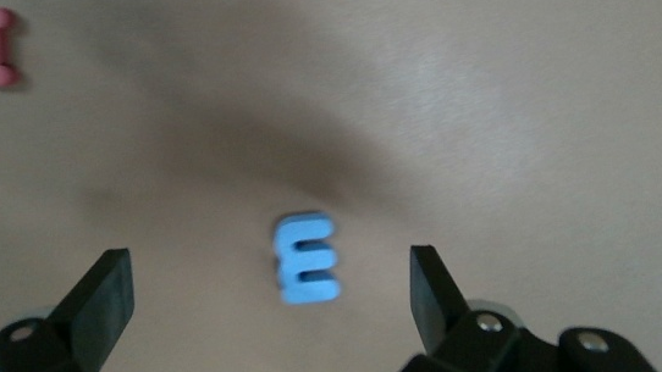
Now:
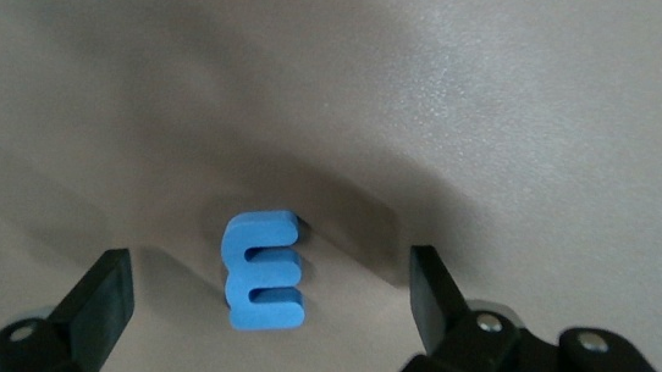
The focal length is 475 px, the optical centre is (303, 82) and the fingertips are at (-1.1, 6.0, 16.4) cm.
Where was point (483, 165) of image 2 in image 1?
[462, 172]
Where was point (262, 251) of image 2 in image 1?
[305, 244]
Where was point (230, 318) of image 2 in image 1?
[282, 296]
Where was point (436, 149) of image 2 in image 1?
[428, 162]
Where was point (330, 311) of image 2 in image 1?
[357, 287]
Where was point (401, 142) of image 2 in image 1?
[402, 158]
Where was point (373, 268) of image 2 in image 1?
[388, 254]
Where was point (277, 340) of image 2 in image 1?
[319, 309]
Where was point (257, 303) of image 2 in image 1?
[302, 282]
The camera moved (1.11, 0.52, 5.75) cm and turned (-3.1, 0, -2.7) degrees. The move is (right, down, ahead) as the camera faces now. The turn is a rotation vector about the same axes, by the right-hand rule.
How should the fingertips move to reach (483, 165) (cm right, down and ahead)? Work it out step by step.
Match in image 1: (462, 172)
Lens distortion: small
With the camera's turn undone = (462, 172) rotated by (3.1, 0, 2.7) degrees = (457, 153)
Shift in x = 457 - 483 = -26 px
Pixels from centre = 457 - 303 = 154 px
Depth = (focal length * move right - pixels from centre * move ahead) / shift = (475 * 1.11 - 154 * 5.75) / (-26) = (527.25 - 885.5) / (-26) = -358.25 / (-26) = 13.8 cm
Right of the camera = (x - centre x) * depth / focal length = (483 - 303) * 13.8 / 475 = 5.2 cm
Down from the camera = (y - centre y) * depth / focal length = (165 - 82) * 13.8 / 475 = 2.4 cm
From the fingertips = (right, down, depth) - fingertips = (5.2, 2.4, 13.8) - (-1.1, 6.0, 16.4) = (6.3, -3.6, -2.6) cm
Is that point where the fingertips would close? no
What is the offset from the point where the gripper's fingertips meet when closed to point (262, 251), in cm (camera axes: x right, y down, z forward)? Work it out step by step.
Match in image 1: (305, 244)
Lens distortion: small
With the camera's turn undone = (305, 244) rotated by (3.1, 0, 2.7) degrees = (298, 216)
Shift in x = 298 - 262 = 36 px
Pixels from centre = 298 - 303 = -5 px
Depth = (focal length * move right - pixels from centre * move ahead) / shift = (475 * 1.11 - (-5) * 5.75) / 36 = (527.25 - (-28.75)) / 36 = 556 / 36 = 15.4 cm
Right of the camera = (x - centre x) * depth / focal length = (262 - 303) * 15.4 / 475 = -1.3 cm
Down from the camera = (y - centre y) * depth / focal length = (251 - 82) * 15.4 / 475 = 5.5 cm
From the fingertips = (right, down, depth) - fingertips = (-1.3, 5.5, 15.4) - (-1.1, 6.0, 16.4) = (-0.2, -0.5, -1.0) cm
Is that point where the fingertips would close? yes
